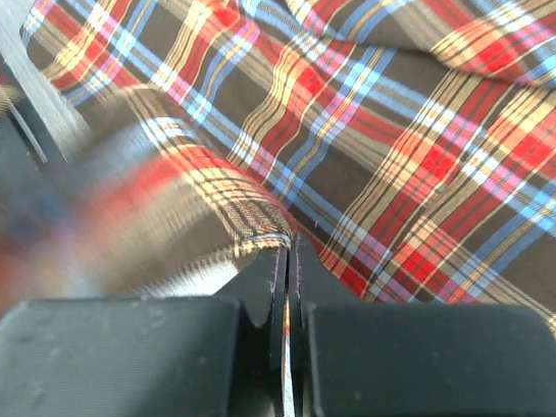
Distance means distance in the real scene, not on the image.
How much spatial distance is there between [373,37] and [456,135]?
0.096 metres

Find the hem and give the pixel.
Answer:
(261, 217)

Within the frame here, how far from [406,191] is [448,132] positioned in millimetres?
52

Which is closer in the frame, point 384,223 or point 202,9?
point 384,223

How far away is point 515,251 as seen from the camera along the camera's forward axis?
25.9 centimetres

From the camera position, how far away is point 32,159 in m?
0.429

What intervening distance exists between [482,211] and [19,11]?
0.534 meters

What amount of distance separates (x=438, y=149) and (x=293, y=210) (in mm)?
118

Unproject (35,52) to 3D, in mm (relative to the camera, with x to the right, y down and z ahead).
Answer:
(-265, -171, 440)

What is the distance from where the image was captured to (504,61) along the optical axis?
0.838ft

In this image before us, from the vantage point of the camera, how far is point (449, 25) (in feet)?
0.886

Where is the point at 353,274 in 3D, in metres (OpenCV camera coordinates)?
(0.056, 0.049, 0.296)

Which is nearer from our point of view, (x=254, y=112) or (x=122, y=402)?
(x=122, y=402)

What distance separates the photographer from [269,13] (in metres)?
0.329

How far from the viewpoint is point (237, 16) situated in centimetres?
35.6

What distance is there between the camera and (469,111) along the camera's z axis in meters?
0.280

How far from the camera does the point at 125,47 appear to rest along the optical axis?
40.0 centimetres

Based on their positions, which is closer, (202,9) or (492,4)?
(492,4)
